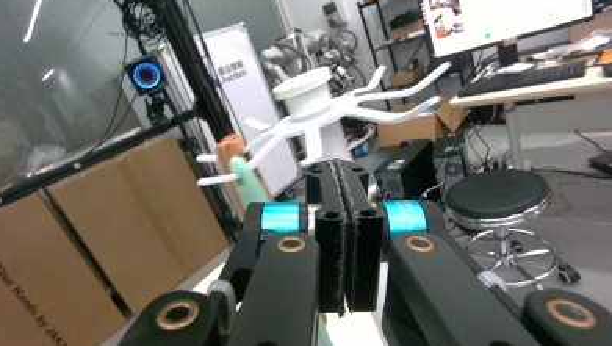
1. Is the gap between the camera and point (149, 190) smaller than 1 m? Yes or no?
No.
2. Any hooks in view? Yes or no?
Yes.
